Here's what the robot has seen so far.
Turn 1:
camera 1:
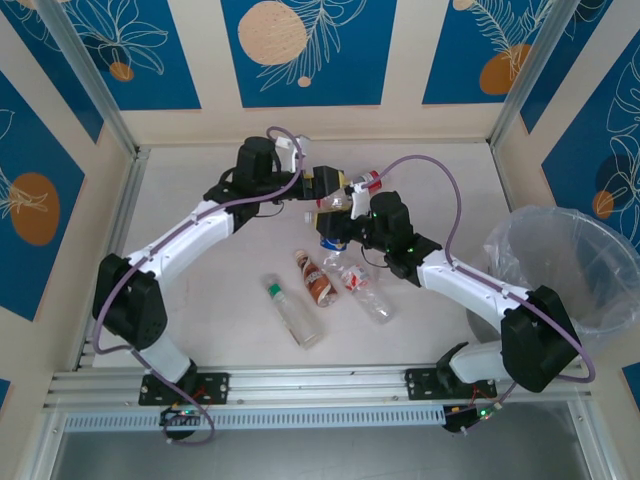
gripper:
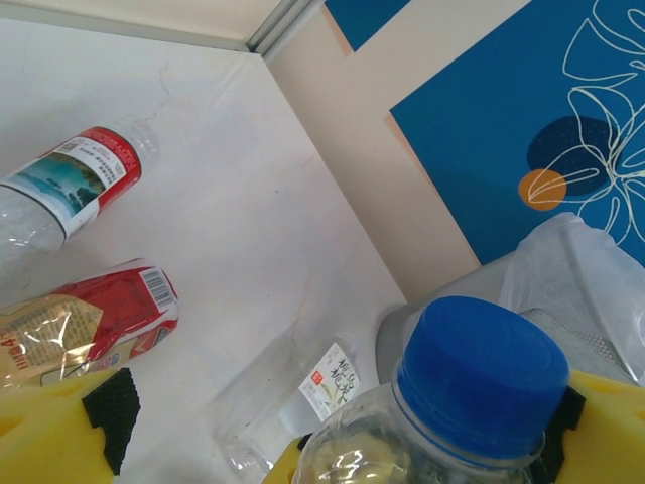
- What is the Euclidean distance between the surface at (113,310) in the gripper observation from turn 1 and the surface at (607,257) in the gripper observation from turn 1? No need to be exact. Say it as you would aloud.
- Forty-three centimetres
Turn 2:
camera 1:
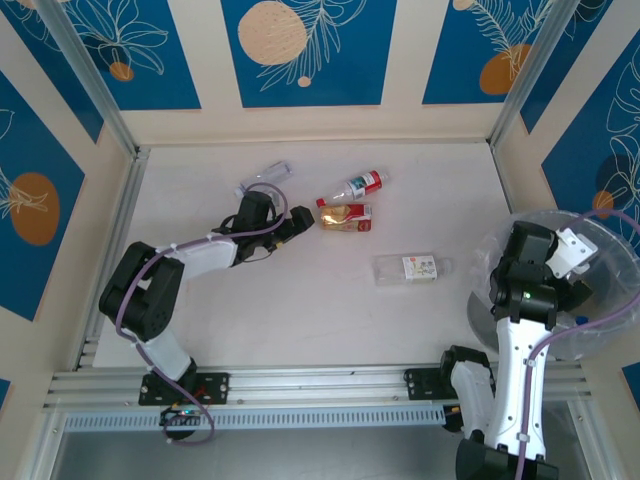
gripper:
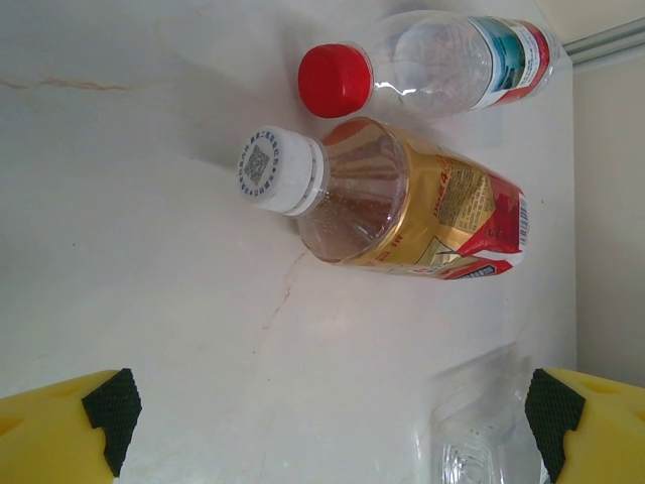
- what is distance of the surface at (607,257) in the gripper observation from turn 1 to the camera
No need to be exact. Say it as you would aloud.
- Thirty-eight centimetres
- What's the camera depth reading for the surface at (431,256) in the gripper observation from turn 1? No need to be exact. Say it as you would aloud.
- Sixty-eight centimetres
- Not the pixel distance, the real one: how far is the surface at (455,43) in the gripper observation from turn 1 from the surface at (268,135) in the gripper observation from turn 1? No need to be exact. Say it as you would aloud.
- Thirty centimetres
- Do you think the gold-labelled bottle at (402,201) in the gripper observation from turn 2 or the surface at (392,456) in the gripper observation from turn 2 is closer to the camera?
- The gold-labelled bottle at (402,201) in the gripper observation from turn 2
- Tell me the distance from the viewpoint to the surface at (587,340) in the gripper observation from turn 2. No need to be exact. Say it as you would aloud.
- Sixty centimetres
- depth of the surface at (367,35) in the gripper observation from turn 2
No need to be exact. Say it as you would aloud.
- Twenty-one centimetres
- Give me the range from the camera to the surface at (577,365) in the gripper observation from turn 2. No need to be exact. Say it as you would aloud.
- Sixty centimetres
